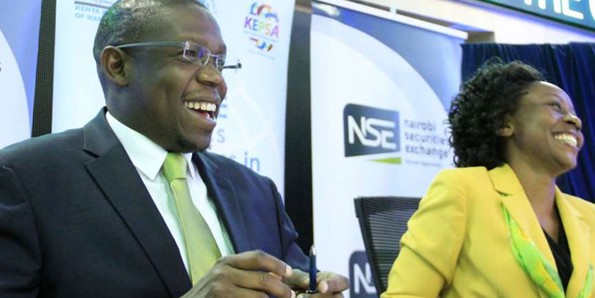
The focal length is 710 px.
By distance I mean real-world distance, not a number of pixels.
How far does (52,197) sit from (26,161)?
0.07m

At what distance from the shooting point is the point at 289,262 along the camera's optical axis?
1.43 m

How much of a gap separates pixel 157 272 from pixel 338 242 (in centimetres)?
195

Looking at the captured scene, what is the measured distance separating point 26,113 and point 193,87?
3.96ft

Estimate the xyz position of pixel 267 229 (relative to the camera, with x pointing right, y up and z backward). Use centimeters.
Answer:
(-6, -16, -143)

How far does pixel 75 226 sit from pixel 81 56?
4.79 ft

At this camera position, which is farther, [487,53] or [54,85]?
[487,53]

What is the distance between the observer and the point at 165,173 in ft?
4.43

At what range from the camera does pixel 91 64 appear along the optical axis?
2522mm

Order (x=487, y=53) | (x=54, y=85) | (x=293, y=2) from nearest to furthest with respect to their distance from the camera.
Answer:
(x=54, y=85)
(x=293, y=2)
(x=487, y=53)

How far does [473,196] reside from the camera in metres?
1.83

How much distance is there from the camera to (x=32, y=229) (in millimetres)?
1125

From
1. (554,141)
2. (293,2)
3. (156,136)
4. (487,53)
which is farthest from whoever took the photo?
(487,53)

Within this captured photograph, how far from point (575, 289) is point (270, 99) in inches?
62.7

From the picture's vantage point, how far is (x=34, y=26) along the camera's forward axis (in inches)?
96.3

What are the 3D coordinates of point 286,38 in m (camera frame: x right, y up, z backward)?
(-0.05, 0.47, -3.05)

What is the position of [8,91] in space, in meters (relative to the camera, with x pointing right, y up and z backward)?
(-0.94, 0.19, -2.36)

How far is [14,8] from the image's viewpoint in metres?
2.42

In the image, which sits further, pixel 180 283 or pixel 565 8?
pixel 565 8

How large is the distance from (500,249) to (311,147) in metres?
1.47

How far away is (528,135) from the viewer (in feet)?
6.83

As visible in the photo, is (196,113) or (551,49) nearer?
(196,113)

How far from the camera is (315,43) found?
3.19m
